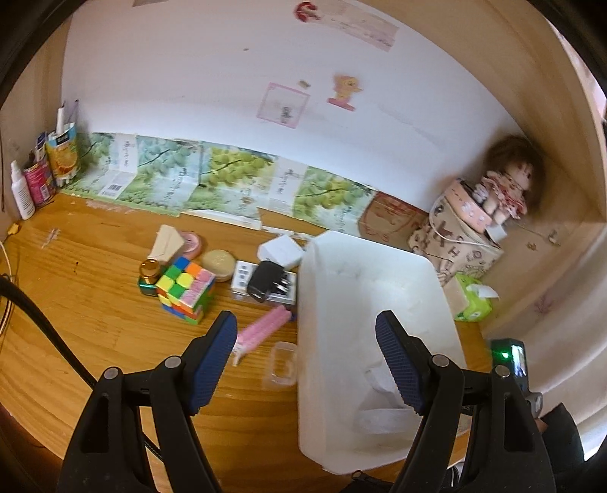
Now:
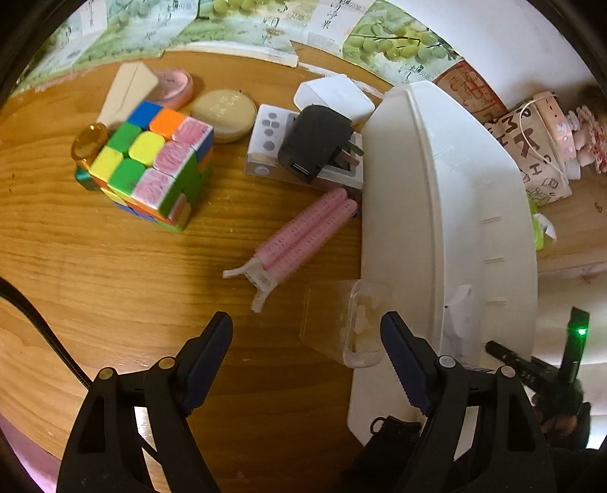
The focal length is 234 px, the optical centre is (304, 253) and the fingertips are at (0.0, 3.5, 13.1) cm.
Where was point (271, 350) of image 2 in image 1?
[243, 391]
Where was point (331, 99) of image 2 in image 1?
[277, 253]
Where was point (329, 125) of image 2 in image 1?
[271, 273]
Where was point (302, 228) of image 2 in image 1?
[259, 325]
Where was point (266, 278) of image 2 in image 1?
[240, 348]
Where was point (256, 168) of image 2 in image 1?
[236, 296]
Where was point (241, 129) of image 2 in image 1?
[228, 275]
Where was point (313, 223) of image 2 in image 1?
[265, 323]
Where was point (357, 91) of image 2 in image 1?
[294, 245]
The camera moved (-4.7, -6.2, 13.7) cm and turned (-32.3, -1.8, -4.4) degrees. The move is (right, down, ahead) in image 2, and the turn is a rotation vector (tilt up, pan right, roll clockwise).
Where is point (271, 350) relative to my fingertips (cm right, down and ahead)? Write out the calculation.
In image 1: (243, 391)
Lens distortion: too large to triangulate
Depth ≈ 15.4 cm
Right of the camera ≈ -2.3 cm
Down from the camera ≈ 6.9 cm
Offset = (right, down, depth) − fingertips = (-2.3, 6.9, 15.4) − (0.0, 3.5, 13.1) = (-2.3, 3.4, 2.3) cm
Would the fingertips close on that exact spot? no
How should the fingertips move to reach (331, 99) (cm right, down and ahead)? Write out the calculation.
In image 1: (277, 253)
Lens distortion: too large to triangulate
Depth ≈ 16.7 cm
Right of the camera ≈ 2.3 cm
Down from the camera ≈ -13.1 cm
Offset = (right, down, depth) − fingertips = (2.3, -13.1, 16.7) − (0.0, 3.5, 13.1) = (2.3, -16.6, 3.6) cm
Would the fingertips close on that exact spot? no
